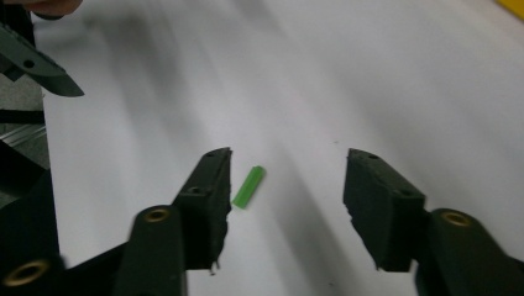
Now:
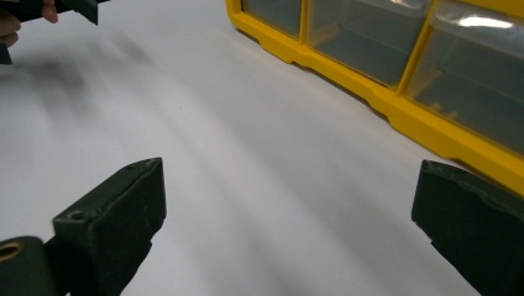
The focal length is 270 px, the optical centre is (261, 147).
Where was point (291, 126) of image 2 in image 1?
out of view
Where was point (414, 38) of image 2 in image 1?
out of view
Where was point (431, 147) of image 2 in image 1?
out of view
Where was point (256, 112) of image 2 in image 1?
[497, 184]
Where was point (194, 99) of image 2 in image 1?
[361, 123]
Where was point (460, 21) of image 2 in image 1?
out of view
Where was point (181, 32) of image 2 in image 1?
out of view
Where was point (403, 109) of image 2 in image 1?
out of view
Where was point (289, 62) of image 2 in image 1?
out of view
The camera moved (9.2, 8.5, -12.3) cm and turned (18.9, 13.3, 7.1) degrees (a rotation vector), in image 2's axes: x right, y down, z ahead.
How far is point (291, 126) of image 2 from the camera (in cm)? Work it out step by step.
Match in image 1: out of view, so can't triangulate
Estimated depth ≈ 25.0 cm
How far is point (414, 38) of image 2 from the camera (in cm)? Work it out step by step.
Match in image 1: out of view, so can't triangulate
Estimated depth ≈ 19.9 cm
